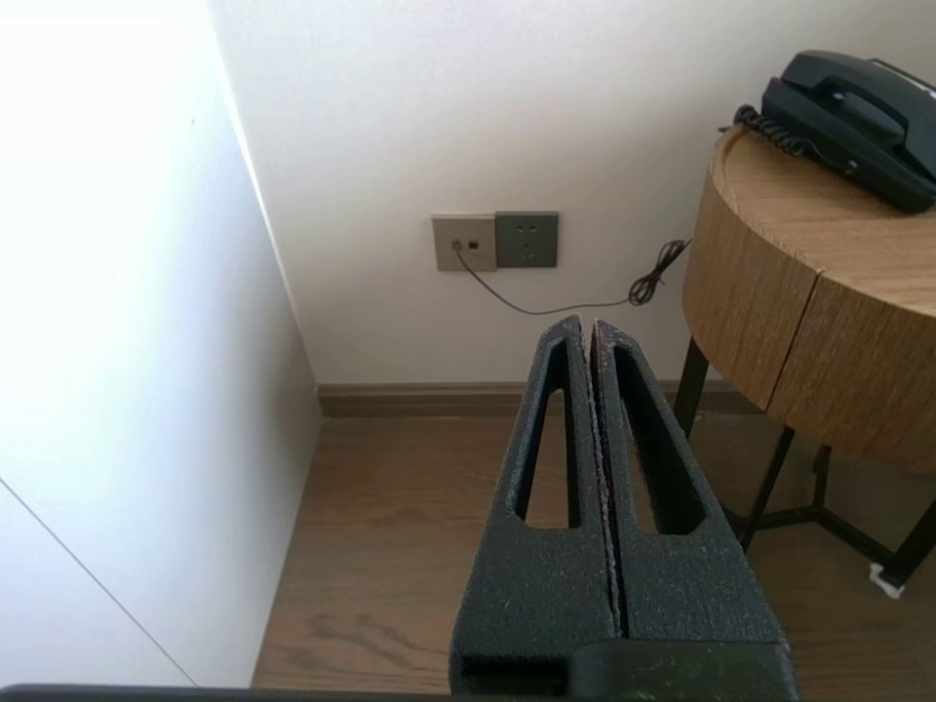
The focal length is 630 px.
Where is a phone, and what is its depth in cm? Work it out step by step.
Pixel: (926, 147)
Endpoints: (871, 191), (911, 76)
Apparent size = √((911 − 871)² + (191 − 76)²) = 122 px
True size ≈ 9.7 cm
Depth = focal length × true size ÷ apparent size = 630 × 9.7 ÷ 122 = 50.1 cm
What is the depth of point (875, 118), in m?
0.534
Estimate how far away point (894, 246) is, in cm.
50.0
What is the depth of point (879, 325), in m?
0.453
